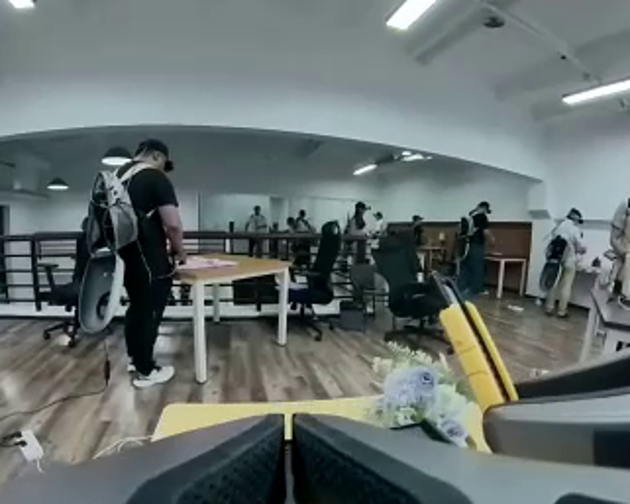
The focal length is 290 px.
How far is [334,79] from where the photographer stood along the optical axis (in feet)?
11.242

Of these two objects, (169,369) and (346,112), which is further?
(346,112)

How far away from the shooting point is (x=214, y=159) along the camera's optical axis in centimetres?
460.4

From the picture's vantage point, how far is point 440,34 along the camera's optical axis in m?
3.227

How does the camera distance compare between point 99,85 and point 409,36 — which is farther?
point 409,36

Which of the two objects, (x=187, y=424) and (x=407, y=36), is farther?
(x=407, y=36)

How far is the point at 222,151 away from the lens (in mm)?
4620

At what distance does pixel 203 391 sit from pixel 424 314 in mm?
2050

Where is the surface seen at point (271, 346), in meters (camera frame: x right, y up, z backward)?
(-0.387, -0.858, -2.586)

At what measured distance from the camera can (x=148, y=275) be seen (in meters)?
1.603

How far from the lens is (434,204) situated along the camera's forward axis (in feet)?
18.504

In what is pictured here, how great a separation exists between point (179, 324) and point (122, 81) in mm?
2812

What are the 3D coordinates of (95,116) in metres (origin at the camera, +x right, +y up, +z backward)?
(-2.354, 1.534, -2.606)

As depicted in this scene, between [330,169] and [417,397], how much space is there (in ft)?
16.504

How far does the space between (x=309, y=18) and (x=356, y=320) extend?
146.19 inches

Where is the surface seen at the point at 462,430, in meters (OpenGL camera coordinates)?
(0.211, -0.245, -0.355)

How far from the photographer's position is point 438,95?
3906mm

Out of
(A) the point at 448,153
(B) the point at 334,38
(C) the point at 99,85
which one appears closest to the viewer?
(C) the point at 99,85

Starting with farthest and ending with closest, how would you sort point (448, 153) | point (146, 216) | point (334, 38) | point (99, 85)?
point (448, 153)
point (334, 38)
point (99, 85)
point (146, 216)

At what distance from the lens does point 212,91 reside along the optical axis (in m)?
3.007

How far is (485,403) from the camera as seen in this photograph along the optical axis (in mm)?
124

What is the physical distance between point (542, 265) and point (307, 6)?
5.581 m

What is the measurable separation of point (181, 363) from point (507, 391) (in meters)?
2.379
